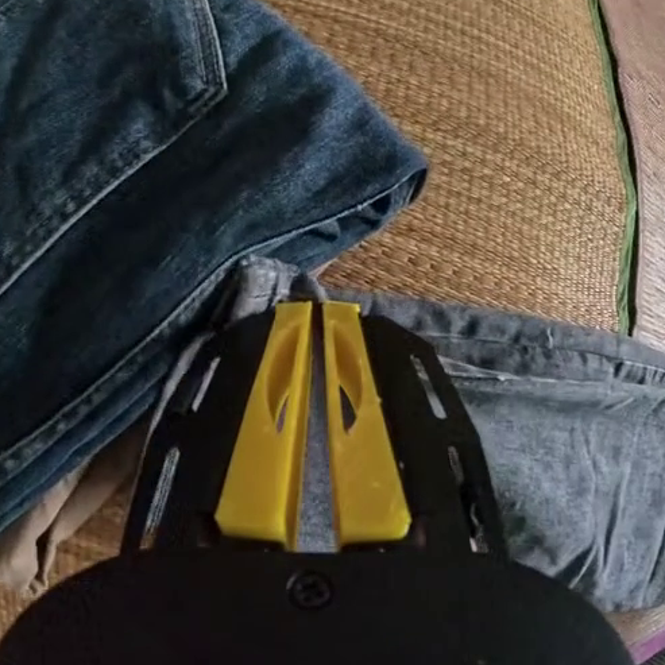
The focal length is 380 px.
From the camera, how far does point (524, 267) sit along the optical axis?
0.452 meters

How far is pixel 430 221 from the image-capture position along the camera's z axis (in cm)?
41.5

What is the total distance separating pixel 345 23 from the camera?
0.389m

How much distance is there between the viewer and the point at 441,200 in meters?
0.421

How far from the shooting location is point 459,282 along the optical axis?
1.389 feet

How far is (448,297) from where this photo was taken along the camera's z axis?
0.420 m

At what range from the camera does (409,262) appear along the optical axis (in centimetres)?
40.8

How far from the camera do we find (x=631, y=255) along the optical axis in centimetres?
53.0
